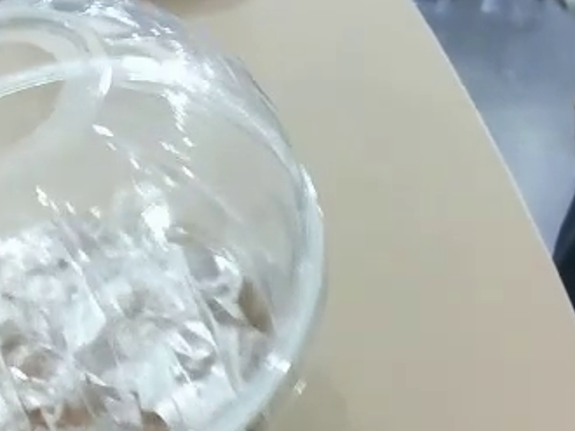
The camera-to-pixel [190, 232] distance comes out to 70 mm.
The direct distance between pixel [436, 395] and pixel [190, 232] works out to 187 mm.
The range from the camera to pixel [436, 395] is 231 mm.
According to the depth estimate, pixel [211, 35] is 371 mm from the camera.
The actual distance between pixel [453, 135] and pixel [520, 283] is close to 91 mm.
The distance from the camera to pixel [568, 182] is 1468 mm.
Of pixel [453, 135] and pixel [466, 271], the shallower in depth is pixel [466, 271].
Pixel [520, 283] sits 262 mm from the camera.
